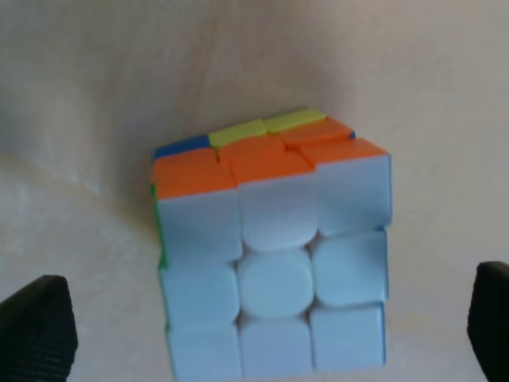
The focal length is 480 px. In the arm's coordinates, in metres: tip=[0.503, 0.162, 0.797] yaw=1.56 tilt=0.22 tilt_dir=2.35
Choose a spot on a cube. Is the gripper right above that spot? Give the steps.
Cube: at (274, 263)
Going straight down, the gripper lands at: (271, 304)
Error right in the image: about 0.000 m
Error up in the image: about 0.014 m
Image right, in the arm's axes = (cos(yaw), sin(yaw)) = (cos(1.56), sin(1.56)) = (0.011, 1.000)
Image up, in the arm's axes = (-sin(yaw), cos(yaw)) = (-1.000, 0.011)
Move = error right * image right + error up * image up = 0.000 * (0.011, 1.000) + 0.014 * (-1.000, 0.011) = (-0.014, 0.000) m
New position = tip + move = (0.503, 0.162) + (-0.014, 0.000) = (0.489, 0.162) m
Distance to move = sqrt((-0.014)^2 + 0.000^2) = 0.014 m
Lined up (within 0.02 m)? 0.014 < 0.02, so yes
